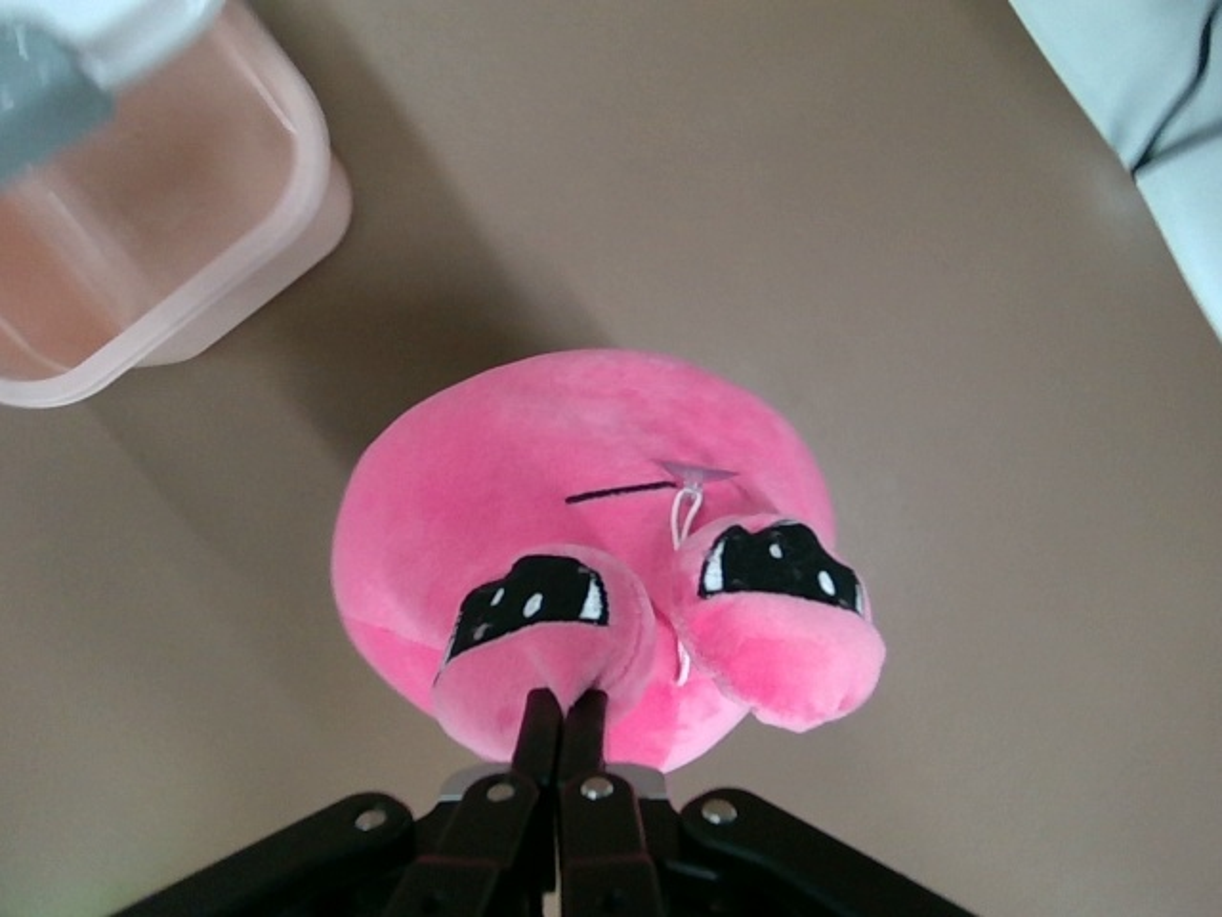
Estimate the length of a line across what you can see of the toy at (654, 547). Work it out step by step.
True size ≈ 14.8 cm
Endpoints: (352, 636), (828, 497)
Size in the image = √((828 - 352)² + (636 - 497)²) = 496 px
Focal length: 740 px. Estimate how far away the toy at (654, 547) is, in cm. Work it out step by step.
Depth = focal length · true size / size in the image = 740 · 14.8 / 496 = 22.1 cm
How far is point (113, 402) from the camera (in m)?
0.51
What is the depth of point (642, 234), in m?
0.51
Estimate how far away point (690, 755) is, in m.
0.20
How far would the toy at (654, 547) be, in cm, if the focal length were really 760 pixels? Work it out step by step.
Depth = focal length · true size / size in the image = 760 · 14.8 / 496 = 22.7 cm
